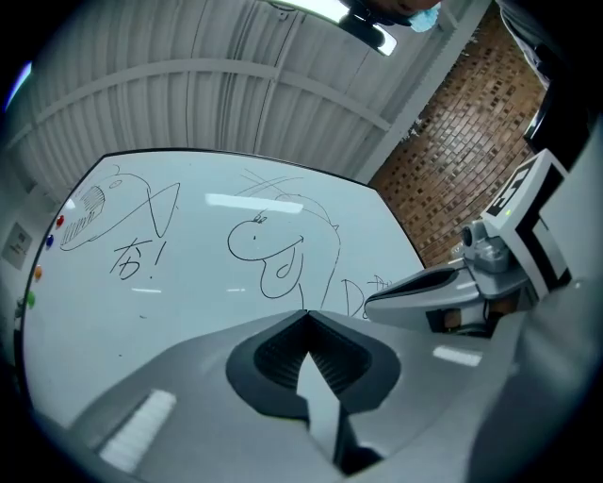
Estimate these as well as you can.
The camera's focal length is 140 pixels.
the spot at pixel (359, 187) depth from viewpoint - 60 centimeters
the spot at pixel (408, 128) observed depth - 102 centimeters
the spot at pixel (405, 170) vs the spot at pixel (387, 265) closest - the spot at pixel (387, 265)
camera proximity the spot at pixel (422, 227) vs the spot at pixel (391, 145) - the spot at pixel (422, 227)
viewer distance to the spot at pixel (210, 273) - 19 centimeters
